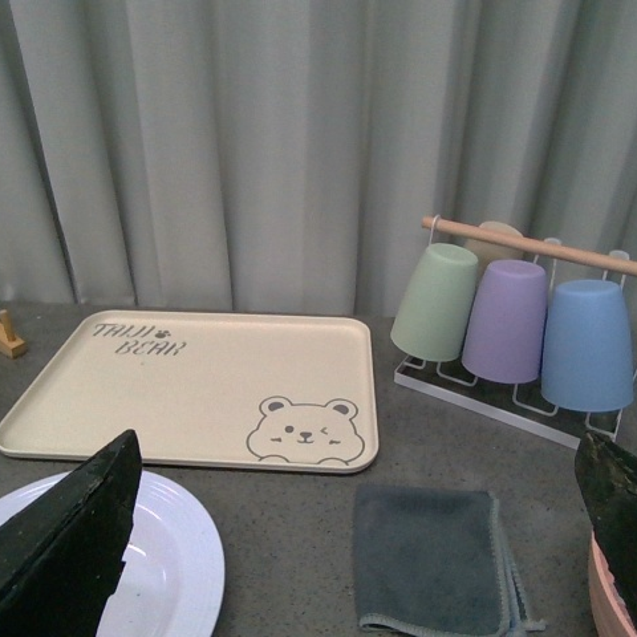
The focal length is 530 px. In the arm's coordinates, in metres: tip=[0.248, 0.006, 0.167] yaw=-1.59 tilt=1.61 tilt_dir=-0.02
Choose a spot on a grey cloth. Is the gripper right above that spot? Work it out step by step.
Grey cloth: pixel (434, 569)
Spot straight below the gripper: below the image
Gap right in the image ~ 0.084 m
Gap up in the image ~ 0.189 m
Image right, in the arm's axes = (cos(yaw), sin(yaw)) = (cos(-1.59), sin(-1.59)) = (-0.019, -1.000)
Image up, in the arm's axes = (-sin(yaw), cos(yaw)) = (1.000, -0.019)
Move = gap right * image right + gap up * image up = 0.084 * (-0.019, -1.000) + 0.189 * (1.000, -0.019) = (0.187, -0.088) m
Target = tip + move = (0.248, 0.006) + (0.187, -0.088) = (0.435, -0.082) m
Length of the move = sqrt(0.187**2 + (-0.088)**2) = 0.207 m
Lined up (within 0.02 m)? 0.207 >= 0.02, so no
